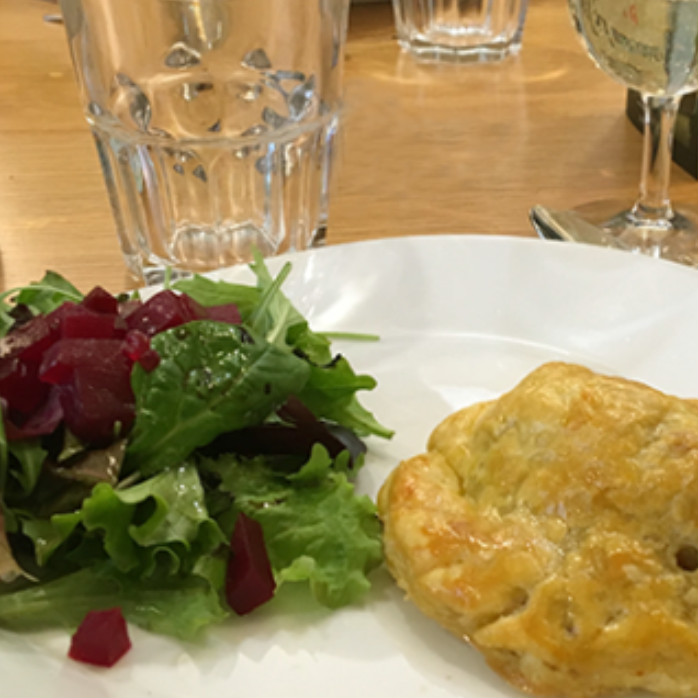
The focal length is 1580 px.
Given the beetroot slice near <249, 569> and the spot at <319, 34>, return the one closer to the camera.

the beetroot slice near <249, 569>

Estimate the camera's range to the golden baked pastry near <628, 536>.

32.0cm

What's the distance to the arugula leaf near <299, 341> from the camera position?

38.6cm

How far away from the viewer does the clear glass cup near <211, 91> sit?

46.6cm

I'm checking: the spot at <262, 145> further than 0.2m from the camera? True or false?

true

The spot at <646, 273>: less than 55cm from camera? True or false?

true

